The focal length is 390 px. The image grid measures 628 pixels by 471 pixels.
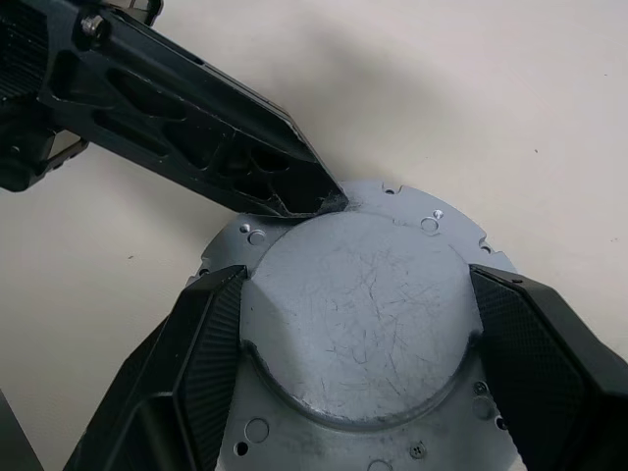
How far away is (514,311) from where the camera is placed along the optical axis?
75 mm

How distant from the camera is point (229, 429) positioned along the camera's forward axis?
8.2cm

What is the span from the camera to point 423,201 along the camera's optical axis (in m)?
0.114

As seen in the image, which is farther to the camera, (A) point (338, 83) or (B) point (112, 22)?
(A) point (338, 83)

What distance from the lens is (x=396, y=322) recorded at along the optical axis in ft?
0.295

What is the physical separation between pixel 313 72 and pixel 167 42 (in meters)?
0.112

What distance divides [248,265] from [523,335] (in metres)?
0.064

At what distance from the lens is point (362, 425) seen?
0.079m

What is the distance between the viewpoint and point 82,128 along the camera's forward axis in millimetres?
86

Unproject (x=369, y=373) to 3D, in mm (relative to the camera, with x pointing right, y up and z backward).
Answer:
(13, -30, -84)

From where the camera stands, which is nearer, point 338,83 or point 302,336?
point 302,336

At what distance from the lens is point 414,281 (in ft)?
0.312

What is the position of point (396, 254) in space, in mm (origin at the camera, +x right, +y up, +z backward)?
(22, -4, -98)

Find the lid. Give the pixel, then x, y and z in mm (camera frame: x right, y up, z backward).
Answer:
(364, 323), at (13, -20, -90)

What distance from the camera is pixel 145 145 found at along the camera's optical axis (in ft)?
0.294

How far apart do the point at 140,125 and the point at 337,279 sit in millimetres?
57

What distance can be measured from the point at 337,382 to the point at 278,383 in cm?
1.3
